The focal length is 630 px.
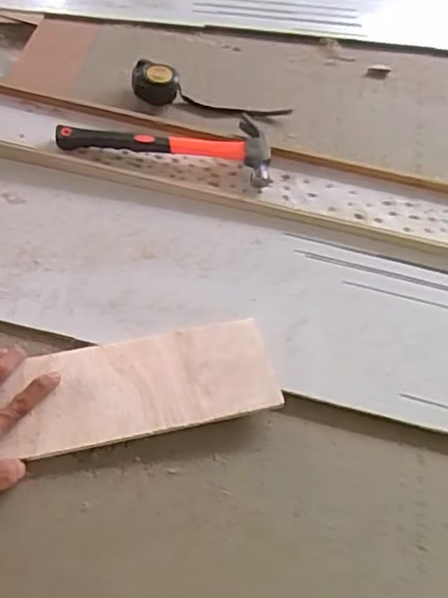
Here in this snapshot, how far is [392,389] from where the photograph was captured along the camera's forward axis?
651mm

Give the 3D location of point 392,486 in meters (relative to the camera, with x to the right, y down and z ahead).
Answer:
(0.153, 0.173, 0.608)

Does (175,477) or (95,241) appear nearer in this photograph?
(175,477)

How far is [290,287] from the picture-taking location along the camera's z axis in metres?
0.70

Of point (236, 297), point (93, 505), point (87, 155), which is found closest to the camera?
point (93, 505)

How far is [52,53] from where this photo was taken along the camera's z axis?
2.895 feet

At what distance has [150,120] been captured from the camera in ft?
2.62

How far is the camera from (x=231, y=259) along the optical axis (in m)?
0.70

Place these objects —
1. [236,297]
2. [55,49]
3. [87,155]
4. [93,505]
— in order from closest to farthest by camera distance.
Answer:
[93,505]
[236,297]
[87,155]
[55,49]

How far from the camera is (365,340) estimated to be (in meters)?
0.67

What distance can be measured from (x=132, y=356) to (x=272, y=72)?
0.51 metres

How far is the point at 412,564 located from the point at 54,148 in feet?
1.93

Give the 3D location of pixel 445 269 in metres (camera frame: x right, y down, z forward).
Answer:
(0.246, -0.035, 0.741)

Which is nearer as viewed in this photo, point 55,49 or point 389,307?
point 389,307

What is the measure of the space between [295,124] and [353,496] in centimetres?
49.7

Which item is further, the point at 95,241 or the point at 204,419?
the point at 95,241

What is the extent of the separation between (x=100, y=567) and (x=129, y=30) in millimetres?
755

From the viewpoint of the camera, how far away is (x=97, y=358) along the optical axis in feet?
2.03

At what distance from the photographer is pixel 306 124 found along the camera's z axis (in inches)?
33.90

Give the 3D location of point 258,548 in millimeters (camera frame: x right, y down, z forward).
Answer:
(28, 214, 552)

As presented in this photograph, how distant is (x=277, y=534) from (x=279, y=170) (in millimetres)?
428

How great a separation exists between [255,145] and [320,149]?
0.400 feet

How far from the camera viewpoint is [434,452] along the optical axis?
63.4 centimetres
